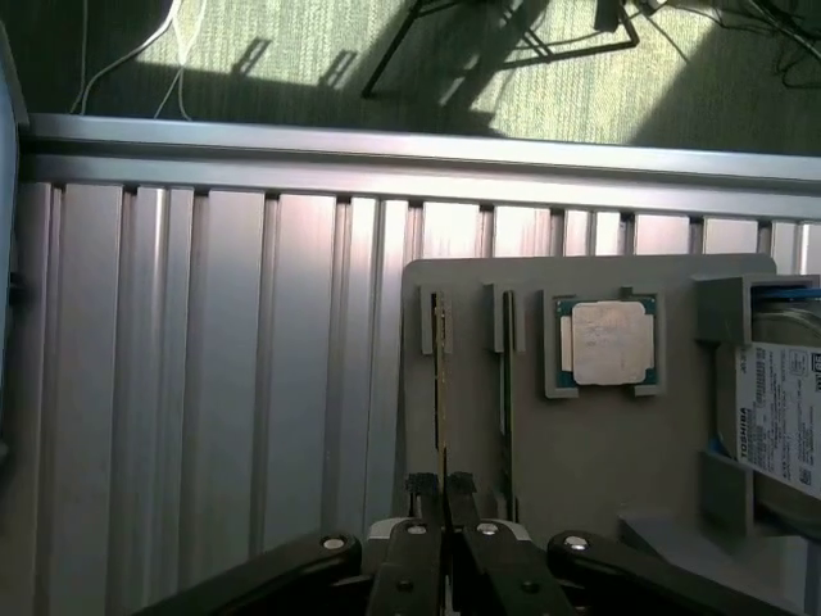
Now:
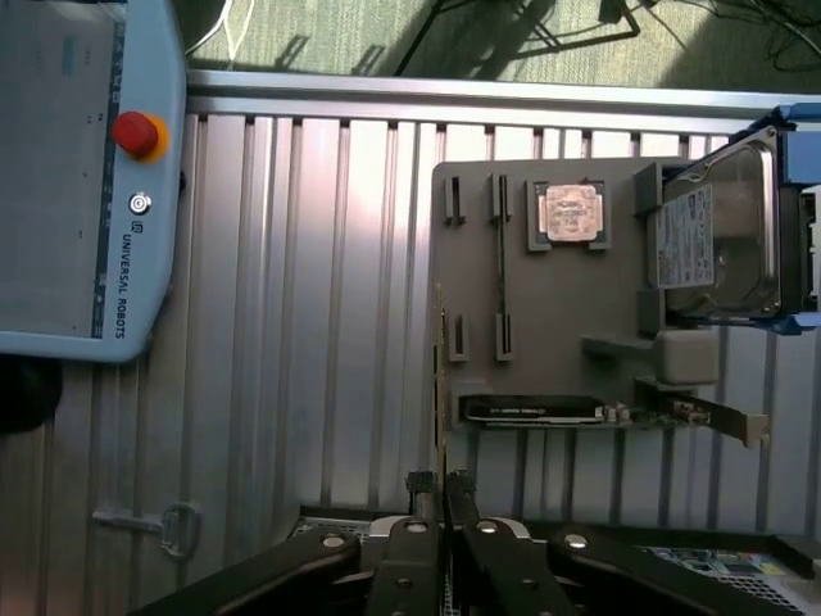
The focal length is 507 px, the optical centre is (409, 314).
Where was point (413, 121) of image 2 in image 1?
[374, 195]
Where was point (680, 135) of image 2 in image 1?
[759, 220]
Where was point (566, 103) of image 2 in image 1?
[597, 171]
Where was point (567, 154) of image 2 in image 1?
[599, 246]
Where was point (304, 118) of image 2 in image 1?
[212, 189]
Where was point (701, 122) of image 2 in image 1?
[786, 201]
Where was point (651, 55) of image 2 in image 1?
[650, 68]
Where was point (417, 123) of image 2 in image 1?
[380, 199]
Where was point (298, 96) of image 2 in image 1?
[205, 156]
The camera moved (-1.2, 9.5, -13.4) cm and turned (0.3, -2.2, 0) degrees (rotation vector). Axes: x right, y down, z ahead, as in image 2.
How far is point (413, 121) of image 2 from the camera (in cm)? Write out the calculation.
Same point in image 1: (374, 195)
Lens distortion: small
With the camera's turn undone = (374, 195) rotated by (-0.3, 2.2, 0) degrees = (394, 198)
Disparity in y = 198 - 121 = 77 px
Pixels from centre = 198 - 314 = -116 px
Depth = (focal length * move down - pixels from centre * move ahead) / disparity = (507 * 9.5 - (-116) * (-13.4)) / 77 = (4816.5 - 1554.4) / 77 = 3262.1 / 77 = 42.4 cm
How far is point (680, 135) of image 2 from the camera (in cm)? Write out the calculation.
Same point in image 1: (759, 220)
Lens distortion: small
With the camera's turn undone = (759, 220) rotated by (-0.3, 2.2, 0) degrees = (788, 220)
Disparity in x = 788 - 680 = 108 px
Pixels from centre = 788 - 409 = 379 px
Depth = (focal length * move right - pixels from centre * move ahead) / disparity = (507 * (-1.2) - 379 * (-13.4)) / 108 = (-608.4 - (-5078.6)) / 108 = 4470.2 / 108 = 41.4 cm
